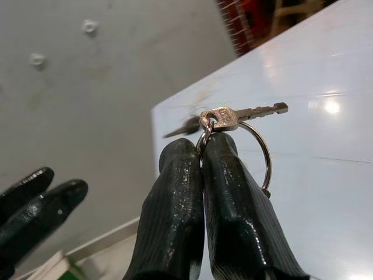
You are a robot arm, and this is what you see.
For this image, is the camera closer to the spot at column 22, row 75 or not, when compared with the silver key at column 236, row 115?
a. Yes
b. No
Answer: b. No
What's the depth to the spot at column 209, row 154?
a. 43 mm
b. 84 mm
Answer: b. 84 mm
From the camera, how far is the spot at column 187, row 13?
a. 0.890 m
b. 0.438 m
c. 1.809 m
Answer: a. 0.890 m
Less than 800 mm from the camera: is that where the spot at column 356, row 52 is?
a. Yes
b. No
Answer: a. Yes
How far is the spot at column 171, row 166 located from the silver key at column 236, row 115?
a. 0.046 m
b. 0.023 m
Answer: a. 0.046 m
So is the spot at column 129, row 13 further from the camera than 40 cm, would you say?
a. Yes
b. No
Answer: a. Yes
